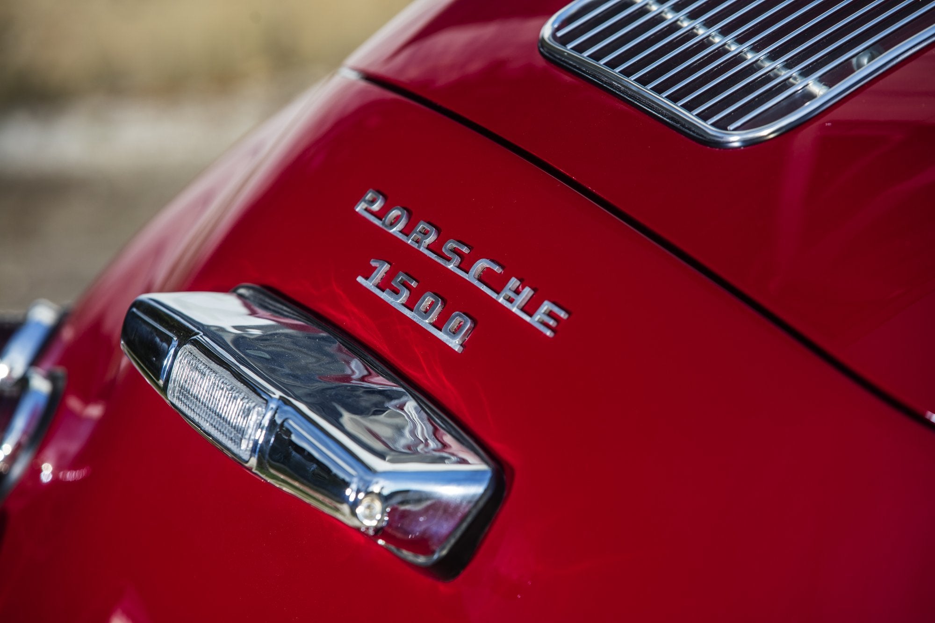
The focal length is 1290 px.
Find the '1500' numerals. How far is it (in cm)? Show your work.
Position in the image: (421, 308)
Edge pixels: (370, 265), (466, 339)
Span in pixels = sqrt((466 - 370)^2 + (339 - 265)^2) = 121 px
Physical span: about 6.2 cm
Distance = focal length * physical span / span in pixels = 1290 * 6.2 / 121 = 66.1 cm
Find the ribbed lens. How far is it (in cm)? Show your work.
Position in the image: (215, 401)
Edge pixels: (176, 357), (253, 441)
Span in pixels = sqrt((253 - 176)^2 + (441 - 357)^2) = 114 px
Physical span: about 5.6 cm
Distance = focal length * physical span / span in pixels = 1290 * 5.6 / 114 = 63.4 cm
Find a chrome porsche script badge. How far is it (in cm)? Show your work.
Position in the image: (453, 262)
Edge pixels: (354, 208), (556, 325)
Span in pixels = sqrt((556 - 354)^2 + (325 - 208)^2) = 233 px
Physical span: about 12.1 cm
Distance = focal length * physical span / span in pixels = 1290 * 12.1 / 233 = 67.0 cm
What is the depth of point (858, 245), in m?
0.614
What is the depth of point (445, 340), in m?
0.651
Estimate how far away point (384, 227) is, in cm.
69.0
